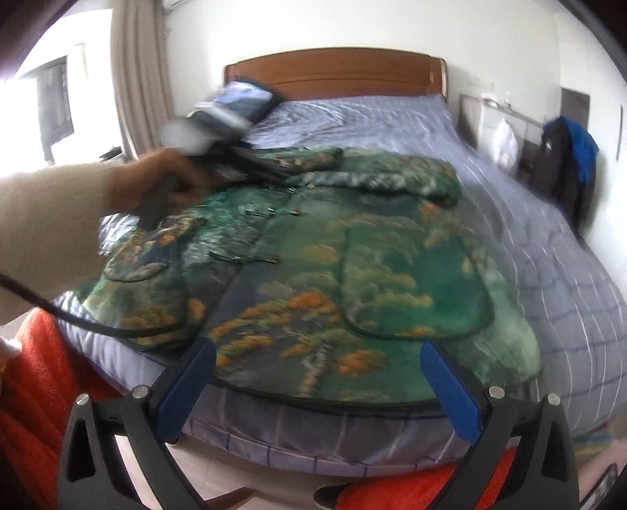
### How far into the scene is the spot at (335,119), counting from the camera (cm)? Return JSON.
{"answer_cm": 122.3}

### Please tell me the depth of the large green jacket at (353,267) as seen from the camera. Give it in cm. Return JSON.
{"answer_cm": 22.9}

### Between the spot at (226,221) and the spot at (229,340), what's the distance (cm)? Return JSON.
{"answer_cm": 19.8}

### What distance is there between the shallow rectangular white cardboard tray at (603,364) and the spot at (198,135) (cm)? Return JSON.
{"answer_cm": null}

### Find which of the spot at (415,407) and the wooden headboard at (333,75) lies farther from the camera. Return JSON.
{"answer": "wooden headboard at (333,75)"}

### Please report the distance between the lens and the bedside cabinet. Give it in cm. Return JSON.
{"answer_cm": 110.5}

